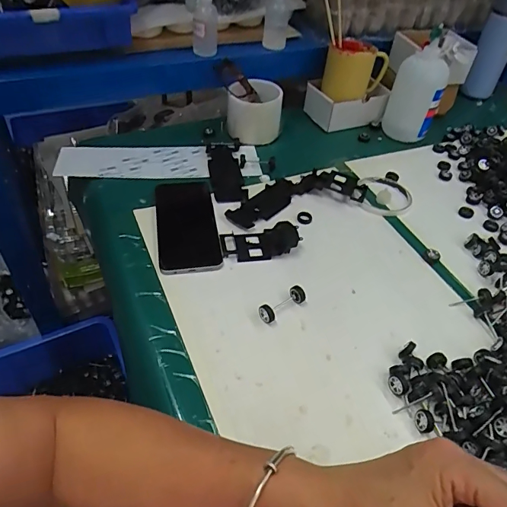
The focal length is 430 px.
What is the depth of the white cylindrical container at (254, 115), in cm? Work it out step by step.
Endpoints: (254, 78), (254, 145)
Actual size ≈ 10.7 cm
Apparent size = 145 - 78 = 67 px
Distance = focal length · actual size / apparent size = 430 · 10.7 / 67 = 68.7 cm
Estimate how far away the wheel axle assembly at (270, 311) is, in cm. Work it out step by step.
Endpoints: (260, 318), (305, 291)
Actual size ≈ 5.7 cm
Apparent size = √((305 - 260)² + (318 - 291)²) = 52 px
Distance = focal length · actual size / apparent size = 430 · 5.7 / 52 = 47.1 cm
